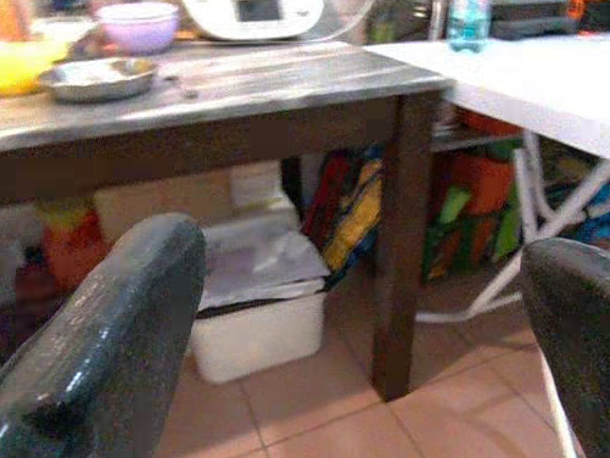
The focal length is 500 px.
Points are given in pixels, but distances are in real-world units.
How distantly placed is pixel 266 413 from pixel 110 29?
2.653 feet

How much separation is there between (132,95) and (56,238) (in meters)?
0.594

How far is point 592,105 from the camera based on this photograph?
0.570 m

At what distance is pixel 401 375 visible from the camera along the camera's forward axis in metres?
1.049

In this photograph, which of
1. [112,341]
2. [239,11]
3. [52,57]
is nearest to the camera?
[112,341]

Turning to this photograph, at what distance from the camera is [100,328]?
6.5cm

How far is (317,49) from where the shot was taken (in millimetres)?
936

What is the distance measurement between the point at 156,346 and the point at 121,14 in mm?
972

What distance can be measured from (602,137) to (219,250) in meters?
0.821

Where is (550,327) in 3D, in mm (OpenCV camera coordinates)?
(45, 18, 89)

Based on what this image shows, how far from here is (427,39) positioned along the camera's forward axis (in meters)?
1.105

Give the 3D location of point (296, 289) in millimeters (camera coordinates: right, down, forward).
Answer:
(-17, 127, 1058)

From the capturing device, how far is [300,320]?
3.652 ft

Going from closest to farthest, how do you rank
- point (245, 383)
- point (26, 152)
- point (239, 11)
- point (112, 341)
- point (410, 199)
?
point (112, 341) < point (26, 152) < point (410, 199) < point (239, 11) < point (245, 383)

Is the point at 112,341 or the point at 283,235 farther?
the point at 283,235

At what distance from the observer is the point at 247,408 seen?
1.074 m

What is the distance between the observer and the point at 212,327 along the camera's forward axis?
40.68 inches

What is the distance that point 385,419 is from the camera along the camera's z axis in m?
1.034

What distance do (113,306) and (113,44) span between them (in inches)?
37.94

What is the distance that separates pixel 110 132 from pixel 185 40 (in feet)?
1.795

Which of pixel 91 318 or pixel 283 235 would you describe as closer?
pixel 91 318

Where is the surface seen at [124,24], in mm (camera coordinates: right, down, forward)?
(-316, -359, 871)

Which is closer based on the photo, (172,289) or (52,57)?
(172,289)
